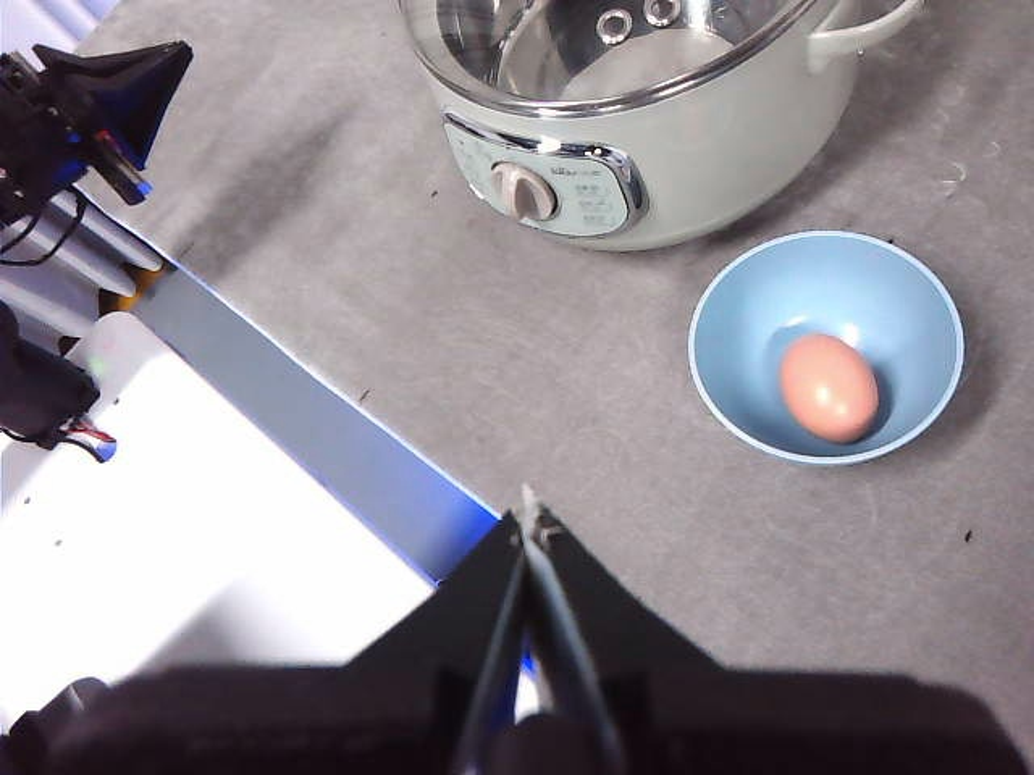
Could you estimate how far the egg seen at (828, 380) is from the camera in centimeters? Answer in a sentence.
Measured from the camera, the egg seen at (828, 380) is 35.2 centimeters away.
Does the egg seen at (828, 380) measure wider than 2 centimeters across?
Yes
